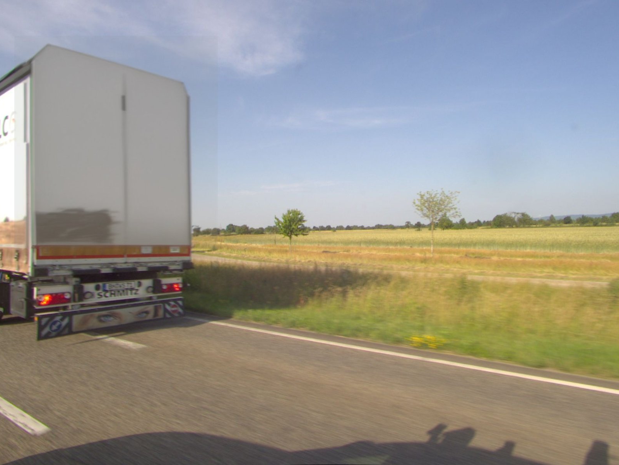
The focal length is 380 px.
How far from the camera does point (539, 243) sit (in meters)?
35.3

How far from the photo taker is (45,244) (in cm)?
551

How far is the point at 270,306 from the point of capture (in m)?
9.24

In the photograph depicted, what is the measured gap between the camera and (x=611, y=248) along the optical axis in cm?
3064

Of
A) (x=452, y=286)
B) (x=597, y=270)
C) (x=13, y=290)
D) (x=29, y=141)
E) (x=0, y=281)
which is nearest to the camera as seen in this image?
(x=29, y=141)

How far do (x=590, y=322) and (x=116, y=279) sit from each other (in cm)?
921

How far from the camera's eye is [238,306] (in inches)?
357

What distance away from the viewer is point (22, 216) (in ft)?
18.6

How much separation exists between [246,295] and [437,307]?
528 centimetres

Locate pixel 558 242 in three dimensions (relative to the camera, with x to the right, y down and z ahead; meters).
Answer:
(23.24, 0.91, 34.09)

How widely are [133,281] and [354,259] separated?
22.3 meters

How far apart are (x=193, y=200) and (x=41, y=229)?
98.0 inches

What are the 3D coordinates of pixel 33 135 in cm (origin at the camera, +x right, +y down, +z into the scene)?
(-381, -129, 553)

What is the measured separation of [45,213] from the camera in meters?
5.49

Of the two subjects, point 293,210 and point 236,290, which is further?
point 293,210

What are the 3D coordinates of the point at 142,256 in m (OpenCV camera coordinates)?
(-2.78, 0.38, 6.53)

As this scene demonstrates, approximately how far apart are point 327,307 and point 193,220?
139 inches

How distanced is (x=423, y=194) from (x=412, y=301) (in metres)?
16.8

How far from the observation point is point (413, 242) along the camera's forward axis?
47.9m

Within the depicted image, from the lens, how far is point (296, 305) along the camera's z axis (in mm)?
9298

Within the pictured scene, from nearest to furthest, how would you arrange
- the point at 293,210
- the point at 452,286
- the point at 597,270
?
the point at 452,286
the point at 597,270
the point at 293,210

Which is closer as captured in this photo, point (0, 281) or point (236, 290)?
point (0, 281)

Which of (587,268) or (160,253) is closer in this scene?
(160,253)
